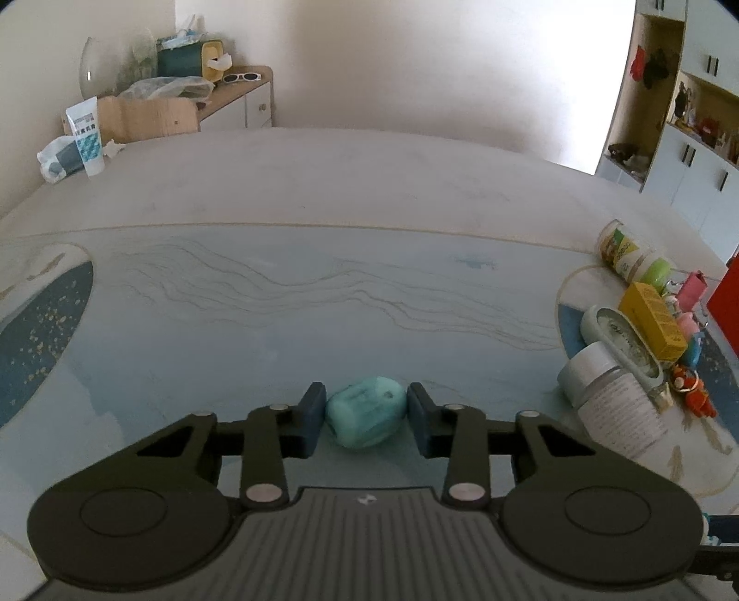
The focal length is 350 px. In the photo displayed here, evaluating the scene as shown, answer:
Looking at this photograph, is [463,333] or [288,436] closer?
[288,436]

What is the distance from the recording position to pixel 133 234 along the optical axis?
0.861 feet

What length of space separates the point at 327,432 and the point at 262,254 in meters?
0.149

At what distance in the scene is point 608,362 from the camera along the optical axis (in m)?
0.152

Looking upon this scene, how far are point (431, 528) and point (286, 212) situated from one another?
0.286 m

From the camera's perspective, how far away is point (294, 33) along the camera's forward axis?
804mm

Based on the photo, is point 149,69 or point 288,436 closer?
point 288,436

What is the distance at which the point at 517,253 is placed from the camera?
279 millimetres

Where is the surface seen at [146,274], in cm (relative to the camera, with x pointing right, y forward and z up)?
(-16.8, 22.6, 2.7)

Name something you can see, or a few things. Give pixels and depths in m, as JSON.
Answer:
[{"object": "teal block", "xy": [367, 417], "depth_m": 0.131}, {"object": "table", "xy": [370, 185], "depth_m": 0.346}]

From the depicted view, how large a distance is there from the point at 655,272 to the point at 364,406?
289 mm

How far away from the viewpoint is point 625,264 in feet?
0.850

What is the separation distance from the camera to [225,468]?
0.442 feet

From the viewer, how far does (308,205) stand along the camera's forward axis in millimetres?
307

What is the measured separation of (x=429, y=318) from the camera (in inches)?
8.48

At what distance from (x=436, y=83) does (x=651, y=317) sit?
104.6 centimetres

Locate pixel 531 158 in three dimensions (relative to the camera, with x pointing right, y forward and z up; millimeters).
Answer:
(278, 494, 252)

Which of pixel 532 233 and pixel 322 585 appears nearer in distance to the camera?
pixel 322 585
